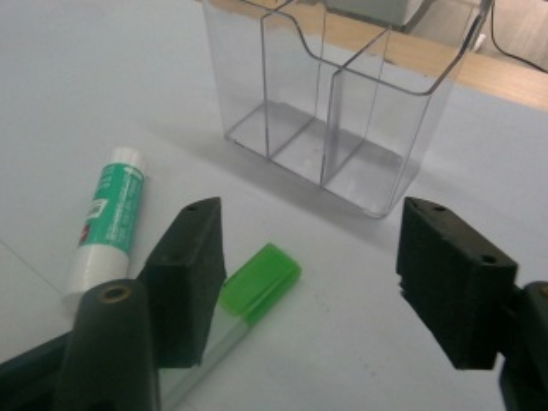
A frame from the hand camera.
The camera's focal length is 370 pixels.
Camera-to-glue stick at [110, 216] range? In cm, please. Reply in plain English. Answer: Maybe 19.2 centimetres.
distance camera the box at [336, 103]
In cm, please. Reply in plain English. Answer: About 17.7 centimetres from the camera.
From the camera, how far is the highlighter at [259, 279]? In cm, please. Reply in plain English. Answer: Somewhere near 18.1 centimetres.
